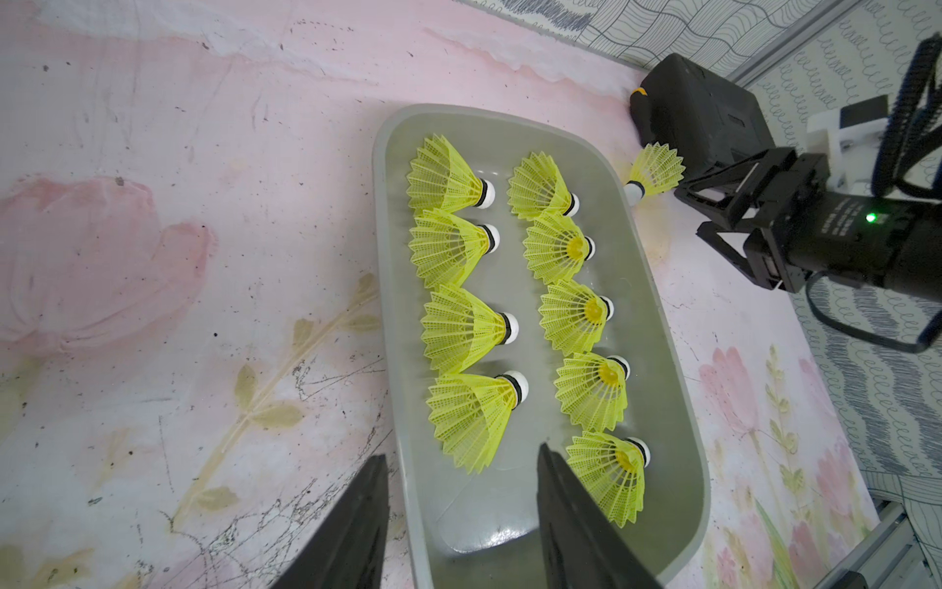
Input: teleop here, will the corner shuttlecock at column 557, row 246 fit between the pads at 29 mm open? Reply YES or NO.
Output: NO
